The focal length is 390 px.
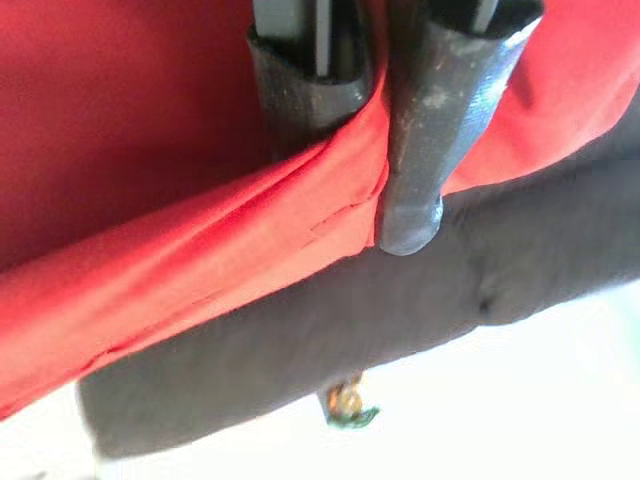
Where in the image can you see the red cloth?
(250, 250)

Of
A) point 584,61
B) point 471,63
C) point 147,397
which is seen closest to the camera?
point 471,63

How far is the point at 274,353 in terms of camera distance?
610mm

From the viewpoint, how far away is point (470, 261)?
682mm

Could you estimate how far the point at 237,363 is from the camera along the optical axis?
0.603 meters

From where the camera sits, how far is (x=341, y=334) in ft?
2.055

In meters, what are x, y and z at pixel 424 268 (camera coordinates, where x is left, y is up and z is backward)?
(-0.177, -0.040, -0.682)

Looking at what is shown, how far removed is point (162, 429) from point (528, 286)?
0.628 meters

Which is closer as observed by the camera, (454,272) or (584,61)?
(584,61)

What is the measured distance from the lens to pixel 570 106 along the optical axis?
0.084 metres

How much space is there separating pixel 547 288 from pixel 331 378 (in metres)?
0.391

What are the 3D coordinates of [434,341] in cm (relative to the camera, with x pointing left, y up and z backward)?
(-18.8, -16.1, -66.1)

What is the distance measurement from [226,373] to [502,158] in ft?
1.902

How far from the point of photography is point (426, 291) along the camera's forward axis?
2.184 ft

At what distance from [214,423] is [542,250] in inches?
23.93

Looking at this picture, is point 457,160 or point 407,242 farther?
point 407,242

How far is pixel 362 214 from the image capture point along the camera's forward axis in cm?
7.1

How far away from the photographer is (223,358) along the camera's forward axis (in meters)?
0.603
